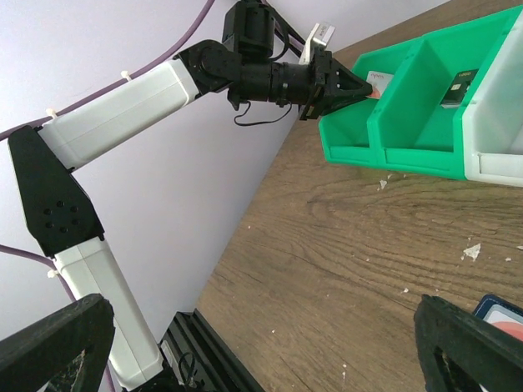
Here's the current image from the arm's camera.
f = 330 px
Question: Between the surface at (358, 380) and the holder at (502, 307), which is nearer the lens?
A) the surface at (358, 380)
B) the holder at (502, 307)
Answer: B

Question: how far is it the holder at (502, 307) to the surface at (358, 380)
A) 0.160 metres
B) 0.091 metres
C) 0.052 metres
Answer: A

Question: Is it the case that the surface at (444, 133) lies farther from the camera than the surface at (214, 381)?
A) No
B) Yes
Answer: A

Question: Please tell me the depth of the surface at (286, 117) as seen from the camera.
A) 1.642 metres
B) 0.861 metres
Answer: B

